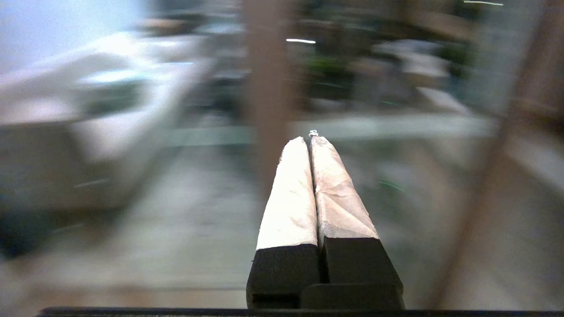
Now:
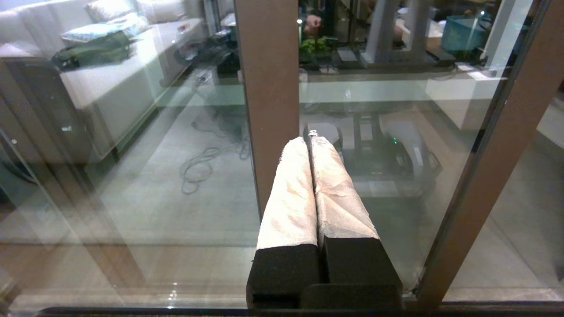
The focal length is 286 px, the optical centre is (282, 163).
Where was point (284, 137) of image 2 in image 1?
hidden
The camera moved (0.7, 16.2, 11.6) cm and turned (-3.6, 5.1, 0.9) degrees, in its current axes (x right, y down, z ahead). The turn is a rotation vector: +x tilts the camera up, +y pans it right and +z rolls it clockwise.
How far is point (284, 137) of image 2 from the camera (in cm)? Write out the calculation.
Same point in image 1: hidden, so can't triangulate
Depth ≈ 41.2 cm
